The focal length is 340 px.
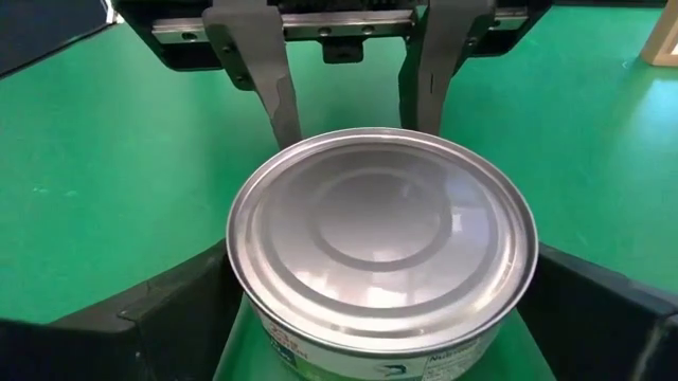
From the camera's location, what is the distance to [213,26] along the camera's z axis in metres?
0.124

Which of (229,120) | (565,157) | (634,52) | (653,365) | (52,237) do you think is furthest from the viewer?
(634,52)

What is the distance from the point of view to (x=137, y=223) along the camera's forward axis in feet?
0.461

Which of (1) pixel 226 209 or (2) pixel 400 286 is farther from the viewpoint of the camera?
(1) pixel 226 209

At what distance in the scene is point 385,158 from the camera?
0.360 ft

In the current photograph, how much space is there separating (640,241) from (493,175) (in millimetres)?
69

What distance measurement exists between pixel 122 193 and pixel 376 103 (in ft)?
0.469

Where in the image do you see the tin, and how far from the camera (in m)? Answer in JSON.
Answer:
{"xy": [382, 243], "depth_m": 0.089}

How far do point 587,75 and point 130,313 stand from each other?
10.94 inches

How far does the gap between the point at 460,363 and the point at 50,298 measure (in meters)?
0.132

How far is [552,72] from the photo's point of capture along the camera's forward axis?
0.754 ft

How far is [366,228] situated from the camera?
3.65 inches

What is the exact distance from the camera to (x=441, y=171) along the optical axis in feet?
0.343

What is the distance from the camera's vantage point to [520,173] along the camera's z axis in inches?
6.06

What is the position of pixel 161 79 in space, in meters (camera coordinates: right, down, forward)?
(-0.129, -0.079, 0.242)

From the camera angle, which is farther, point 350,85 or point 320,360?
point 350,85

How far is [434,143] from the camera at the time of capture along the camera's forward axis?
0.360 ft

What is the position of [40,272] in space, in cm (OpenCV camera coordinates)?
(-11.0, 3.0, 12.3)
